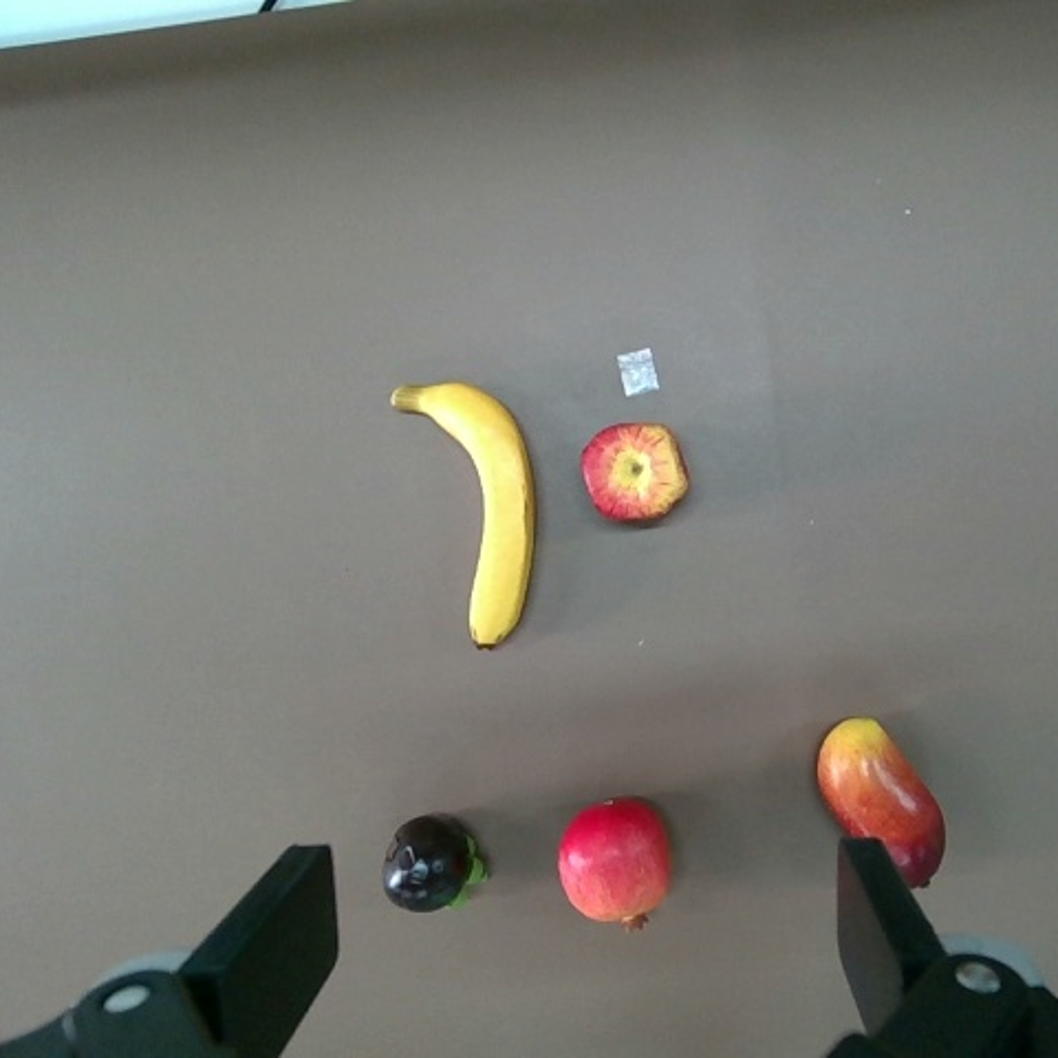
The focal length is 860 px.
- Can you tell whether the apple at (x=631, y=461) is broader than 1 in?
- Yes
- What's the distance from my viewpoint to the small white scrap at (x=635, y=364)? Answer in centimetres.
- Approx. 59.6 cm
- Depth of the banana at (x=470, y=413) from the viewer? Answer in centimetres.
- Approx. 57.3 cm
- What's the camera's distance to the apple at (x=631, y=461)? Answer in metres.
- Approx. 0.541 m
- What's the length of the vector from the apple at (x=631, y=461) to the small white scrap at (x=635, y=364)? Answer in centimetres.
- Approx. 9.1 cm
